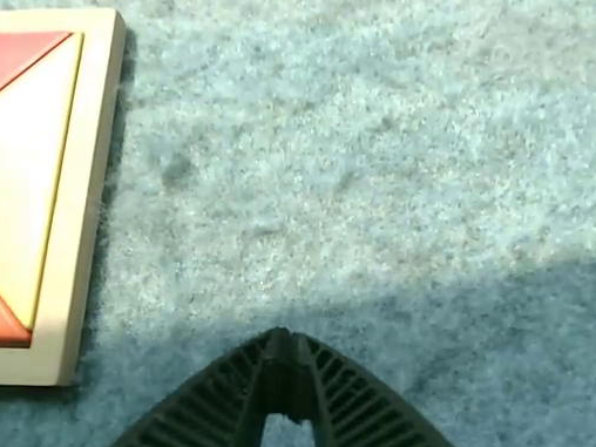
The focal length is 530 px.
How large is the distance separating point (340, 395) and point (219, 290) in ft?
0.209

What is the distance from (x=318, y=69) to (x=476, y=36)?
0.173 feet

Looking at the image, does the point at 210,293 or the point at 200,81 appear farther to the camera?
the point at 200,81

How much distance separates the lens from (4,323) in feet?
0.493

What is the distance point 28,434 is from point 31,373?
0.061 feet

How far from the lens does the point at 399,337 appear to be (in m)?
0.146

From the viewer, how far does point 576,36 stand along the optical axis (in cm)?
16.9

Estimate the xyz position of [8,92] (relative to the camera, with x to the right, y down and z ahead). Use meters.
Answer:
(-0.091, -0.041, 0.173)

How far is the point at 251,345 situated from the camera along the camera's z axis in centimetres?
11.9

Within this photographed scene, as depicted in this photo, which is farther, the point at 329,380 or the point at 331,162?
the point at 331,162

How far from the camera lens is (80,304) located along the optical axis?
0.154 m

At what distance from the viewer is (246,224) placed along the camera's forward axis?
0.527 ft

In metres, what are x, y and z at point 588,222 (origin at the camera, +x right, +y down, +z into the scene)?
(0.084, 0.000, 0.149)

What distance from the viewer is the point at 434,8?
0.583 ft

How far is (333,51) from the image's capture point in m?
0.177

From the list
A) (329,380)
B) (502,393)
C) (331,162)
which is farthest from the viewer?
(331,162)

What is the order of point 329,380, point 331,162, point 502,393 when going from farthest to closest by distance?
point 331,162 > point 502,393 > point 329,380

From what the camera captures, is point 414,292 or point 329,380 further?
point 414,292

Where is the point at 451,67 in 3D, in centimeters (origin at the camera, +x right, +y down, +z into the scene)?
(4.9, -5.0, 17.0)

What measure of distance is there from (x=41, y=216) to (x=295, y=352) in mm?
90

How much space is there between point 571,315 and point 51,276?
5.75 inches

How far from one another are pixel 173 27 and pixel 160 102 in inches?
1.13

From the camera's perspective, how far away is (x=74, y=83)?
0.172 metres
